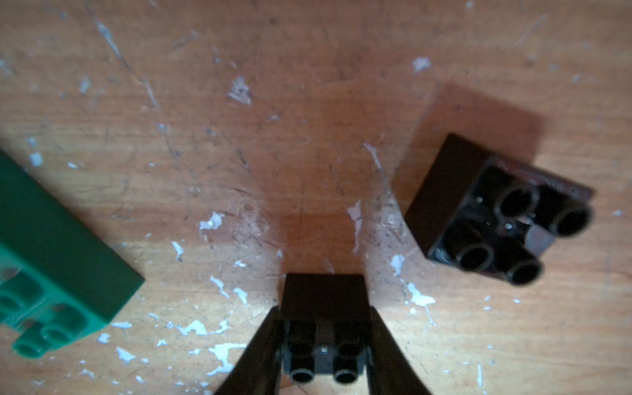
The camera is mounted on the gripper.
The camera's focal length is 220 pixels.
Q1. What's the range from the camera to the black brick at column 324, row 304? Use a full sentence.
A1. Along the camera's viewing axis, the black brick at column 324, row 304 is 8.1 centimeters out.

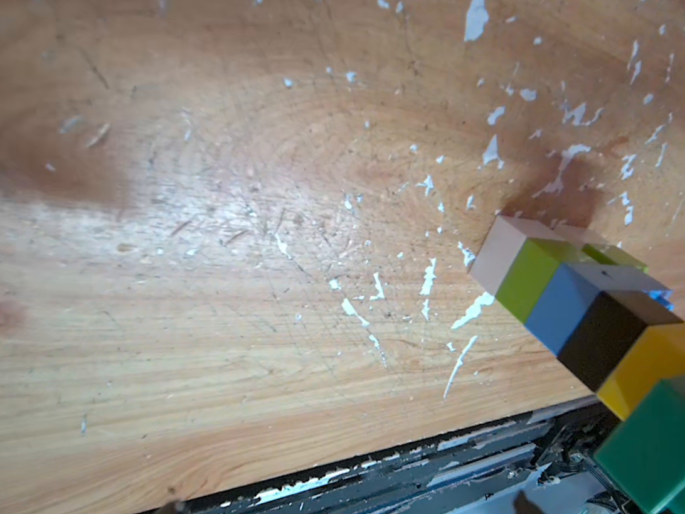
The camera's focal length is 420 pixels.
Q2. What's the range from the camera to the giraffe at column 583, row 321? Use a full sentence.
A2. Along the camera's viewing axis, the giraffe at column 583, row 321 is 15.9 centimeters out.

